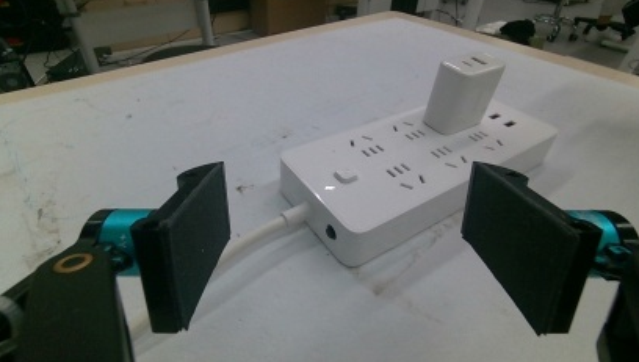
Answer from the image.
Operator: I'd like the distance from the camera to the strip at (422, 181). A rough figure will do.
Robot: 21cm or so.
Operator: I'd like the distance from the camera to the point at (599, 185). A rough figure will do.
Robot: 27cm or so.
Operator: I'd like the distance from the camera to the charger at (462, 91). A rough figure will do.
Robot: 24cm or so.
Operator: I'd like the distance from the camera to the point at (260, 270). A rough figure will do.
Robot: 19cm or so.
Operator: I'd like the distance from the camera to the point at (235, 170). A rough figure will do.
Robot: 26cm or so.
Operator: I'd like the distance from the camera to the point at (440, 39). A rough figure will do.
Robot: 54cm or so.
